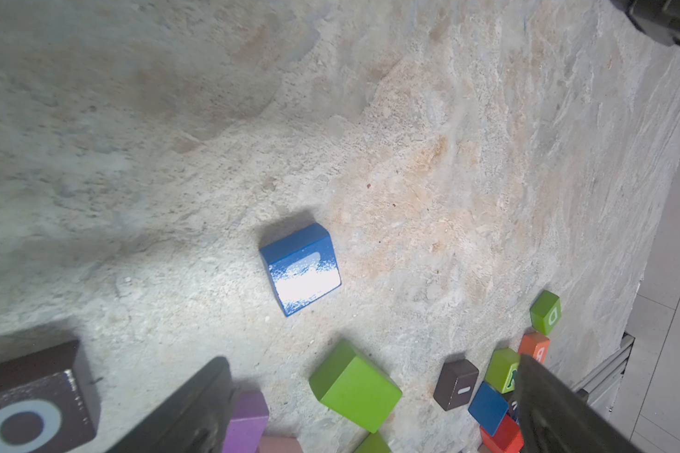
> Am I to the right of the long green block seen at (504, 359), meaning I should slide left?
no
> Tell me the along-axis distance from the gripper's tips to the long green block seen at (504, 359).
12.3cm
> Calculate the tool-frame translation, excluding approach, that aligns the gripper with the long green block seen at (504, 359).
11.6cm to the right, 16.7cm down
